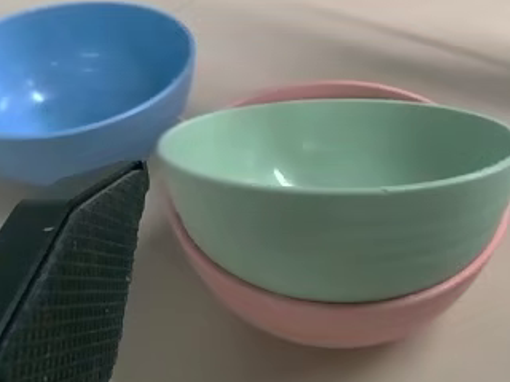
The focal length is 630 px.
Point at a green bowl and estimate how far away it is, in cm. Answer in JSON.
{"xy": [338, 194], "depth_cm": 17.8}
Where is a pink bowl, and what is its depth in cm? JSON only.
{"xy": [335, 312], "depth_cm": 19.8}
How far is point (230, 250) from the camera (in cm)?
20.2
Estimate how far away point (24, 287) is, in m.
0.063
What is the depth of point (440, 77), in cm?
40.9
